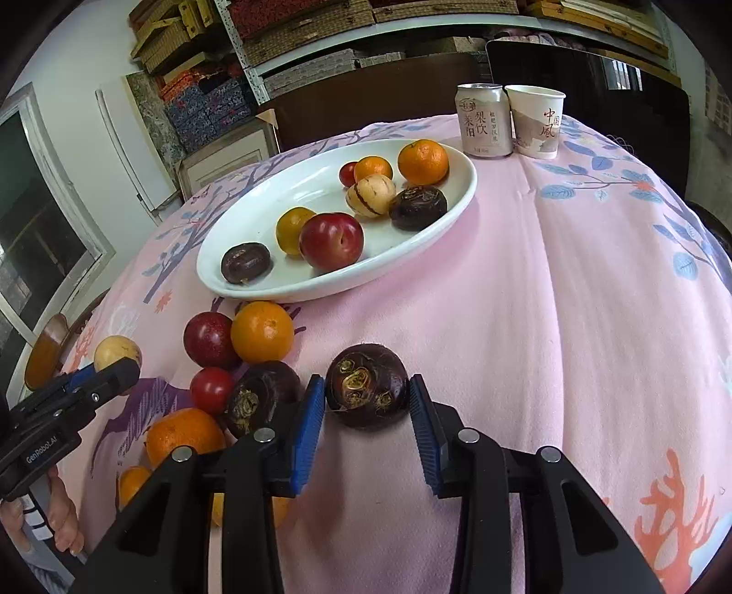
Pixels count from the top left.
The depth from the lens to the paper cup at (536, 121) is 21.1 cm.
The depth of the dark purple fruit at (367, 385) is 11.3 cm.
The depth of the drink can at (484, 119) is 23.5 cm.
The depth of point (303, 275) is 19.7 cm.
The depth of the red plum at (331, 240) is 16.3 cm.
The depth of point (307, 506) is 10.3 cm.
